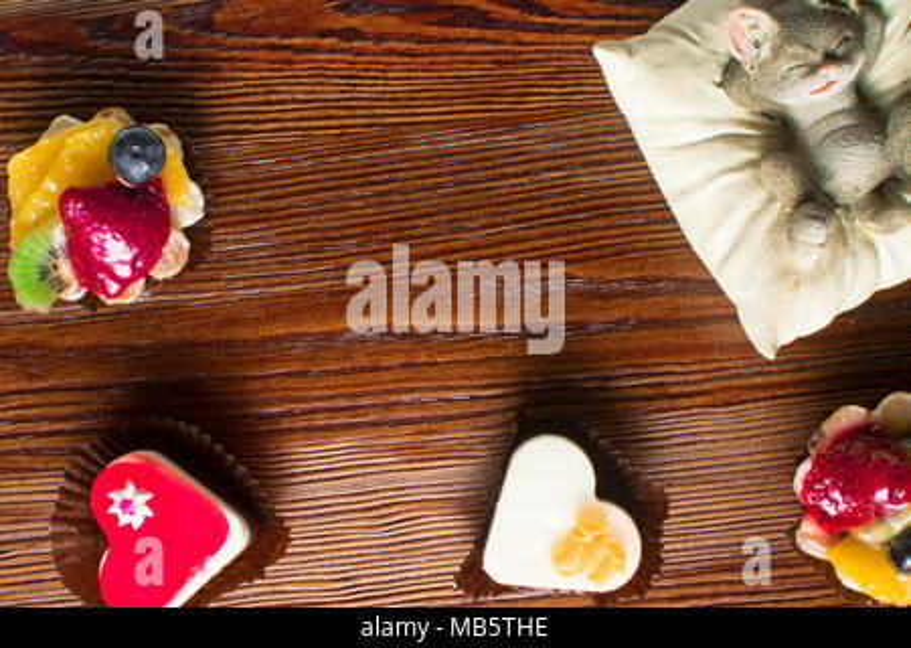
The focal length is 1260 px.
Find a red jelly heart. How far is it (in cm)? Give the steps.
Location: (160, 531)
Edges: (120, 458), (193, 594)
Apparent span = √((193 - 120)² + (594 - 458)²) = 154 px
Physical span ≈ 4.3 cm
Depth = focal length × physical span / apparent span = 1260 × 4.3 / 154 = 35.2 cm
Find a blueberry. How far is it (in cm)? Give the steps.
Location: (136, 154)
Edges: (132, 126), (140, 183)
Apparent span = √((140 - 132)² + (183 - 126)²) = 58 px
Physical span ≈ 1.5 cm
Depth = focal length × physical span / apparent span = 1260 × 1.5 / 58 = 32.6 cm
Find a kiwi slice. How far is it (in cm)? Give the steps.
Location: (39, 268)
Edges: (33, 308), (47, 223)
Apparent span = √((47 - 33)² + (308 - 223)²) = 86 px
Physical span ≈ 2.4 cm
Depth = focal length × physical span / apparent span = 1260 × 2.4 / 86 = 35.2 cm
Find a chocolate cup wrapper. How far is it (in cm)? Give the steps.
Location: (197, 462)
Edges: (55, 507), (272, 505)
Apparent span = √((272 - 55)² + (507 - 505)²) = 217 px
Physical span ≈ 6.4 cm
Depth = focal length × physical span / apparent span = 1260 × 6.4 / 217 = 37.2 cm
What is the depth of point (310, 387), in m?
0.377
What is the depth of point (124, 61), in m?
0.373
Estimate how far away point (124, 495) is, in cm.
35.1
